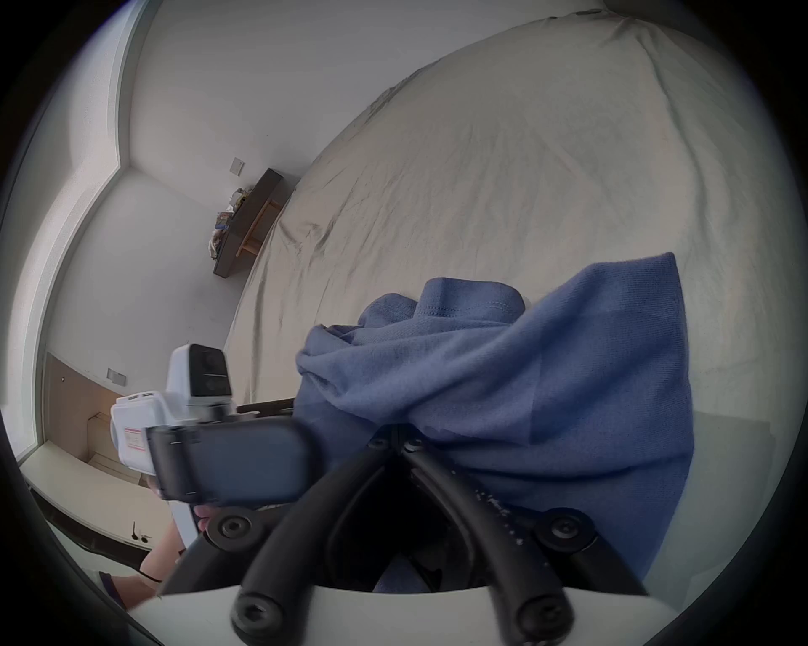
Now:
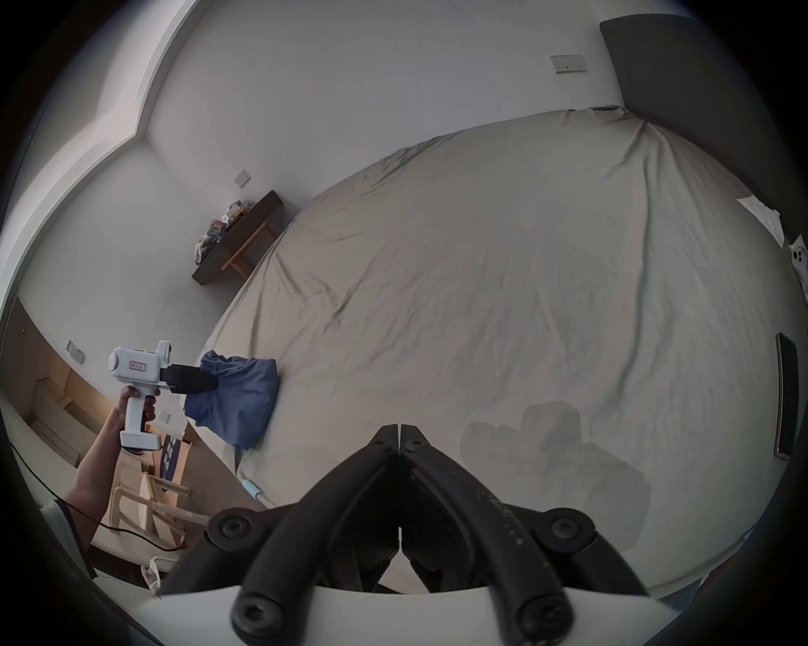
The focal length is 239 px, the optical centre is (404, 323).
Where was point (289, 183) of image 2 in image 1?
[285, 157]
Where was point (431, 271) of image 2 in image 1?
[411, 163]
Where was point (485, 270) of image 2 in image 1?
[473, 139]
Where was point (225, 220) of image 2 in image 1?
[230, 209]
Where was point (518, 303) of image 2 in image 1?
[519, 153]
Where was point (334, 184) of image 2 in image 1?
[328, 144]
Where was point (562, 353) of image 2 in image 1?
[597, 192]
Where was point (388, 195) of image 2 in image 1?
[373, 128]
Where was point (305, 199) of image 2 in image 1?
[304, 167]
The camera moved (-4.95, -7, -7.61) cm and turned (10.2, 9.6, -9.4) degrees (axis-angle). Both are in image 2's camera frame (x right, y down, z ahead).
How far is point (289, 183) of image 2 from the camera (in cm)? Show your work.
Match in image 1: (285, 157)
Lens distortion: too large to triangulate
Depth by eye ≈ 138.3 cm
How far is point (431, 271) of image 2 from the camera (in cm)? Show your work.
Match in image 1: (411, 163)
Lens distortion: too large to triangulate
Depth by eye ≈ 36.6 cm
